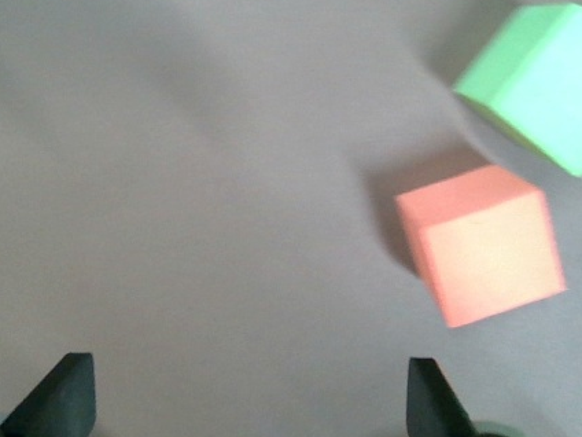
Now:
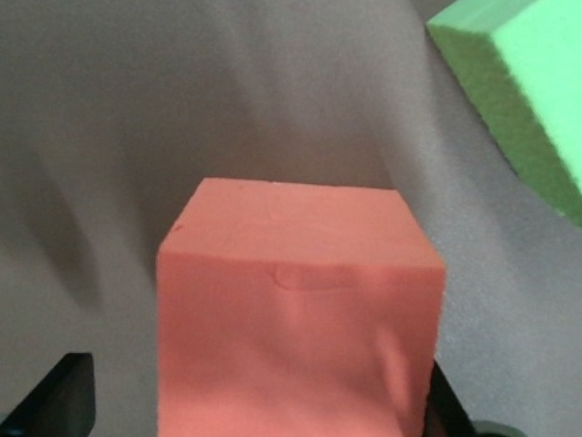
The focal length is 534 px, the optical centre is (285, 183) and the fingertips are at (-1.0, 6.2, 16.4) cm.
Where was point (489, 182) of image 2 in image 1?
[508, 155]
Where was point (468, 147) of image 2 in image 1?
[492, 141]
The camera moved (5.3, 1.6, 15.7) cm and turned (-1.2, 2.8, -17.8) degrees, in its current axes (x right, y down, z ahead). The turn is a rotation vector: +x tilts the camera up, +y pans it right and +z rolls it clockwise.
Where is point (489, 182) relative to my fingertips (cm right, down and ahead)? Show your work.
Match in image 1: (508, 155)
Lens distortion: small
With the camera's turn undone = (508, 155) rotated by (1.2, -2.8, 17.8) degrees = (478, 209)
Shift in y = 209 - 182 = 27 px
Pixels from centre = 209 - 183 = 26 px
Depth = (focal length * move down - pixels from centre * move ahead) / shift = (534 * 1.6 - 26 * 15.7) / 27 = (854.4 - 408.2) / 27 = 446.2 / 27 = 16.5 cm
Right of the camera = (x - centre x) * depth / focal length = (489 - 285) * 16.5 / 534 = 6.3 cm
Down from the camera = (y - centre y) * depth / focal length = (182 - 183) * 16.5 / 534 = 0.0 cm
Offset = (right, down, depth) - fingertips = (6.3, 0.0, 16.5) - (-1.0, 6.2, 16.4) = (7.3, -6.2, 0.1) cm
Between the fingers? no
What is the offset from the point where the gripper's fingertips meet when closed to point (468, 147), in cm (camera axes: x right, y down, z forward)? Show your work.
Match in image 1: (492, 141)
Lens distortion: small
With the camera's turn undone = (492, 141) rotated by (1.2, -2.8, 17.8) degrees = (468, 191)
Shift in y = 191 - 147 = 44 px
Pixels from centre = 191 - 183 = 8 px
Depth = (focal length * move down - pixels from centre * move ahead) / shift = (534 * 1.6 - 8 * 15.7) / 44 = (854.4 - 125.6) / 44 = 728.8 / 44 = 16.6 cm
Right of the camera = (x - centre x) * depth / focal length = (468 - 285) * 16.6 / 534 = 5.7 cm
Down from the camera = (y - centre y) * depth / focal length = (147 - 183) * 16.6 / 534 = -1.1 cm
Offset = (right, down, depth) - fingertips = (5.7, -1.1, 16.6) - (-1.0, 6.2, 16.4) = (6.7, -7.3, 0.2) cm
Between the fingers? no
